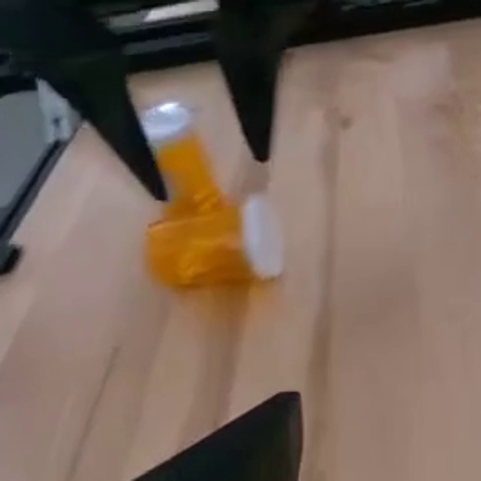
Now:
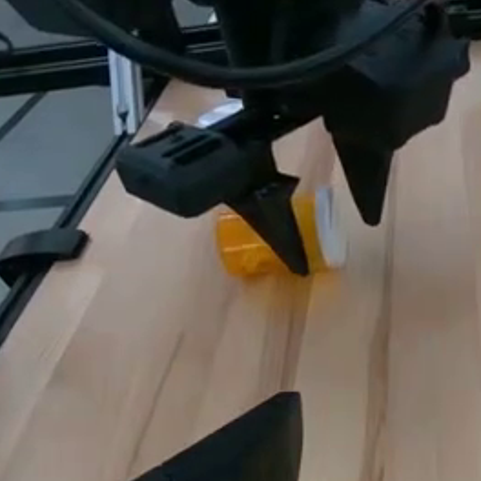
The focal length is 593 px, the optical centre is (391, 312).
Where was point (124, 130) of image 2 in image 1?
[58, 137]
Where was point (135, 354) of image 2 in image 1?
[70, 371]
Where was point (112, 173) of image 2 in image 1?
[46, 182]
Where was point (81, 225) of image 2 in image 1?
[13, 237]
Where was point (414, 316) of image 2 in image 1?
[354, 314]
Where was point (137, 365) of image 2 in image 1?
[72, 382]
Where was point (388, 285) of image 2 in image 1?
[328, 284]
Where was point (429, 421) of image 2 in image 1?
[369, 422]
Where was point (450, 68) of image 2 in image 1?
moved
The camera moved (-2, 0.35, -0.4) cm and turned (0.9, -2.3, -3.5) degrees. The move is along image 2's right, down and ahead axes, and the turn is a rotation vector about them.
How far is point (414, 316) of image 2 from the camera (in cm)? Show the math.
Same point in image 1: (354, 314)
Lens distortion: small
Corrected for the turn = (354, 314) rotated by (-0.9, 2.3, 3.5) degrees = (377, 322)
Disparity in x = 377 − 414 = -37 px
Pixels from centre = 377 − 391 = -14 px
Depth = (focal length × move right − pixels from centre × move ahead) / disparity = (593 × (-2) − (-14) × (-0.4)) / (-37) = (-1186 − 5.6) / (-37) = -1191.6 / (-37) = 32.2 cm
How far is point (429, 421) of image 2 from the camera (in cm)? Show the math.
Same point in image 1: (369, 422)
Lens distortion: small
Corrected for the turn = (369, 422) rotated by (-0.9, 2.3, 3.5) degrees = (386, 431)
Disparity in x = 386 − 429 = -43 px
Pixels from centre = 386 − 391 = -5 px
Depth = (focal length × move right − pixels from centre × move ahead) / disparity = (593 × (-2) − (-5) × (-0.4)) / (-43) = (-1186 − 2) / (-43) = -1188 / (-43) = 27.6 cm
